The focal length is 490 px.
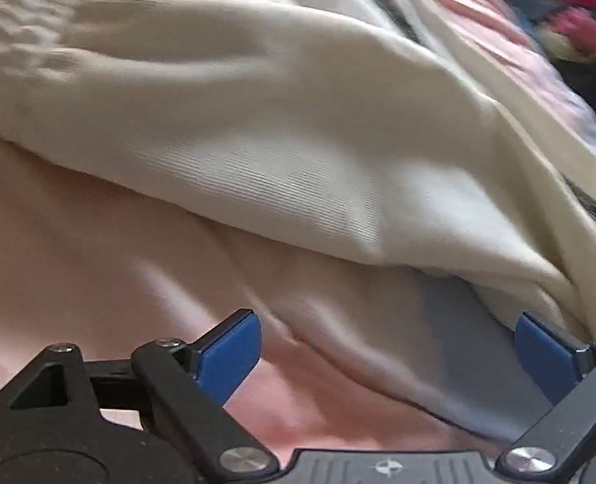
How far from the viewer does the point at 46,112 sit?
0.155 metres

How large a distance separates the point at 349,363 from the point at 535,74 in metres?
0.498

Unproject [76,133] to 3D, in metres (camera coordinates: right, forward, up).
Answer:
(-0.082, 0.162, 0.037)

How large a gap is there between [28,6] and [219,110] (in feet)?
0.299

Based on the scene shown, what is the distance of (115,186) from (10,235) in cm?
4.8

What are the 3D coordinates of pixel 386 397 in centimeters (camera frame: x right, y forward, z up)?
(4.0, 22.7, -7.6)

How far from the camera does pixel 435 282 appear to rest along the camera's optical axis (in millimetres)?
275

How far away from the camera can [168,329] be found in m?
0.177

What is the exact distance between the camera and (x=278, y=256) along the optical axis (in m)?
0.220

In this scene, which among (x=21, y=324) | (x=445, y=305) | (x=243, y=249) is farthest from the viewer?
(x=445, y=305)

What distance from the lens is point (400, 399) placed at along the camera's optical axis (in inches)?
9.15

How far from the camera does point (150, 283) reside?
0.586ft

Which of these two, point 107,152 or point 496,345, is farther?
point 496,345

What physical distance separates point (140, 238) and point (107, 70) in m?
0.064

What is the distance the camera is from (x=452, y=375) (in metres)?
0.252

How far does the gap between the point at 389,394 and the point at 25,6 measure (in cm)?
23.5

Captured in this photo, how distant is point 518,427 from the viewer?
0.861 feet

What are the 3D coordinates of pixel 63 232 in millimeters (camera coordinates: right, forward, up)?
(-88, 169, 2)

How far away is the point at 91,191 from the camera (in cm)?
17.9

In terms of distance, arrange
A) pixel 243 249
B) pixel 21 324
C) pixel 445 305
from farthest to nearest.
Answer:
1. pixel 445 305
2. pixel 243 249
3. pixel 21 324

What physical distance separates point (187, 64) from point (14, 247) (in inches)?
3.74

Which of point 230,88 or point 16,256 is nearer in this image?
point 16,256
